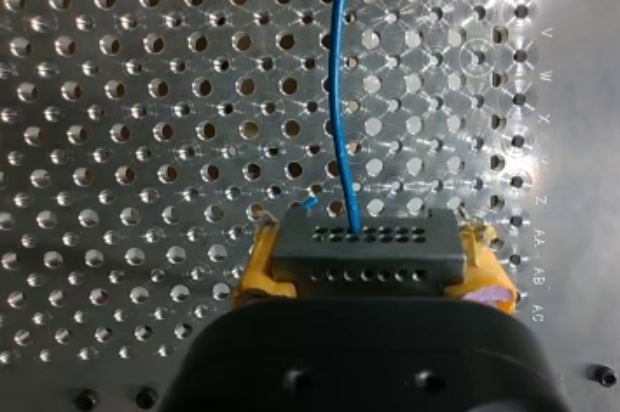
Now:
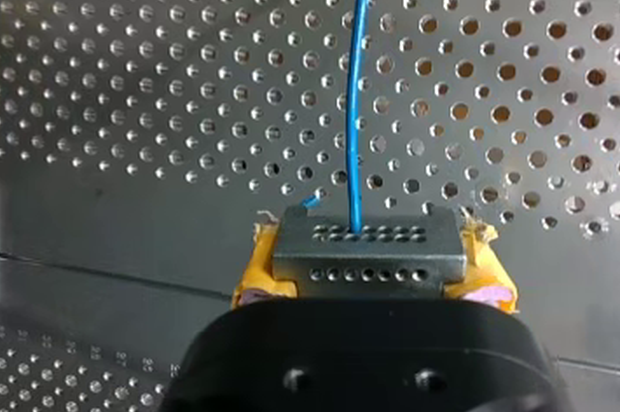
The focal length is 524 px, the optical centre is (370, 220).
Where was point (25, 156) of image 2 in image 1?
out of view
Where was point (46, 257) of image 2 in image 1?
out of view
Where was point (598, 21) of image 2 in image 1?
out of view
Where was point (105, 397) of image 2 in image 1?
out of view
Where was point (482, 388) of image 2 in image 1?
on the gripper
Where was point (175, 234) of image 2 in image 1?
out of view
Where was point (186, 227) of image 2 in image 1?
out of view
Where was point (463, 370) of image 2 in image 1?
on the gripper
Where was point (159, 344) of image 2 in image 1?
out of view
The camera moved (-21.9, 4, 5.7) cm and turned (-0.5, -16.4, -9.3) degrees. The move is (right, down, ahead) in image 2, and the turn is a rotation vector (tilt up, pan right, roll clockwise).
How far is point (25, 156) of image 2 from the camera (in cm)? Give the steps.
Same point in image 1: out of view, so can't triangulate
Estimated depth ≈ 34.3 cm
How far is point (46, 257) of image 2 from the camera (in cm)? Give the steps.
Same point in image 1: out of view, so can't triangulate
Estimated depth ≈ 34.9 cm
